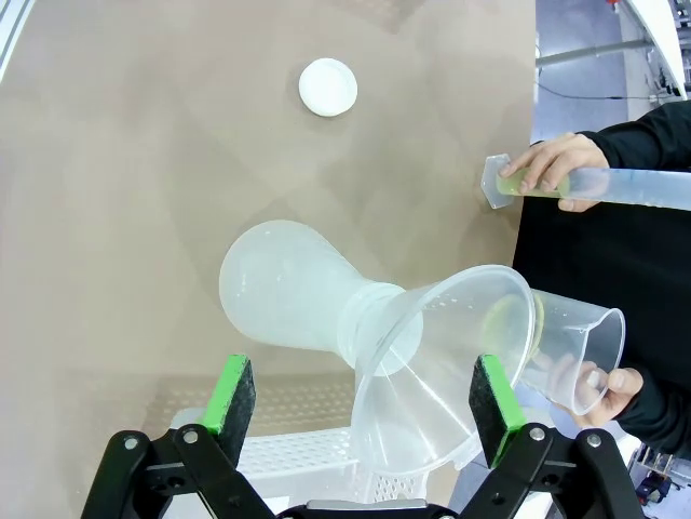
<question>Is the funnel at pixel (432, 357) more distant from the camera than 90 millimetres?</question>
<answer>Yes.</answer>
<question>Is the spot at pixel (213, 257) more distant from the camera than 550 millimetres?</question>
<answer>No.</answer>
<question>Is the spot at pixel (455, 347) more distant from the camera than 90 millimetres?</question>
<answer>Yes.</answer>
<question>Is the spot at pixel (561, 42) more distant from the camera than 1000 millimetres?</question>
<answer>Yes.</answer>
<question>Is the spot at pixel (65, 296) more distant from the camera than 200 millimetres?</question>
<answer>Yes.</answer>
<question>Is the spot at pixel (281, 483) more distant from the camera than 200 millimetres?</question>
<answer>Yes.</answer>
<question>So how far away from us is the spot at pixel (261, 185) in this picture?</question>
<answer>Around 319 millimetres.</answer>
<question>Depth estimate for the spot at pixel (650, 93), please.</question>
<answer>Around 2849 millimetres.</answer>
